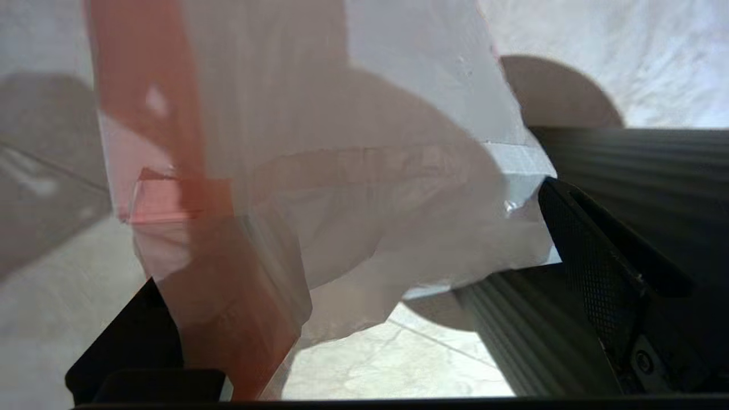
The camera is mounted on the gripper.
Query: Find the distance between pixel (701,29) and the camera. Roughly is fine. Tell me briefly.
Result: The camera depth at pixel (701,29) is 0.33 m.
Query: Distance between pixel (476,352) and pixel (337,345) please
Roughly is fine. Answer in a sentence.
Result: The vector from pixel (476,352) to pixel (337,345) has a length of 0.16 m.
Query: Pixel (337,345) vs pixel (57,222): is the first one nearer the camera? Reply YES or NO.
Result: NO
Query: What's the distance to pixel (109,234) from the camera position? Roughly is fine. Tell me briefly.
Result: The range from the camera to pixel (109,234) is 0.32 m.
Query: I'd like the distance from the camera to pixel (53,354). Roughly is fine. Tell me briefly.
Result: The range from the camera to pixel (53,354) is 0.34 m.
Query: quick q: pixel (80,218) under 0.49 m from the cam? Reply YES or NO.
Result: YES
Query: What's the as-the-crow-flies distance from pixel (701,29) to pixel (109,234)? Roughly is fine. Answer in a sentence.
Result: In the real scene, pixel (701,29) and pixel (109,234) are separated by 0.56 m, point to point.
